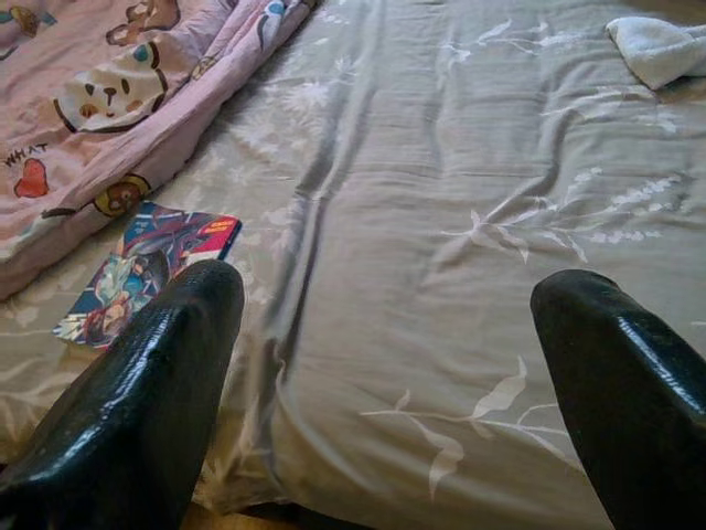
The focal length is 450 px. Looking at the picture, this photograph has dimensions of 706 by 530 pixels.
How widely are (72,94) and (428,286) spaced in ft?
2.28

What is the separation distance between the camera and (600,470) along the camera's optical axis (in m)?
0.08

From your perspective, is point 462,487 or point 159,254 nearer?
point 462,487

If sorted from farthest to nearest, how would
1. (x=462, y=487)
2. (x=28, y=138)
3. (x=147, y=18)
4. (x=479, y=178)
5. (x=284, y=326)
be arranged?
1. (x=147, y=18)
2. (x=28, y=138)
3. (x=479, y=178)
4. (x=284, y=326)
5. (x=462, y=487)

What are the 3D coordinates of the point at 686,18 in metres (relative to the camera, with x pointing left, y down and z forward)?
(-0.474, -0.344, 0.613)

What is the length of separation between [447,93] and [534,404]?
46.3 cm

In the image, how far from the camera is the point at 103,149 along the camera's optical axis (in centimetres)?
69.7

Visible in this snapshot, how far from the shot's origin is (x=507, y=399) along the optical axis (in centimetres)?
38.0

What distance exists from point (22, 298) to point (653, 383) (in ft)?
2.25

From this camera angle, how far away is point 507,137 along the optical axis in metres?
0.57

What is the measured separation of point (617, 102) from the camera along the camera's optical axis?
1.868 feet

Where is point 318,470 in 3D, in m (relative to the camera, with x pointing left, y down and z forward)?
(0.029, 0.190, 0.402)

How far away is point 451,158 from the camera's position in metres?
0.57

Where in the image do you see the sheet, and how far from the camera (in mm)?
(441, 199), 533 mm

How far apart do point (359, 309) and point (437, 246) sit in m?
0.11

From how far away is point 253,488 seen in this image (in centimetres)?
43.6

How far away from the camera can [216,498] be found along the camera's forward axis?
472 millimetres

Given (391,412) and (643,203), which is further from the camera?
(643,203)
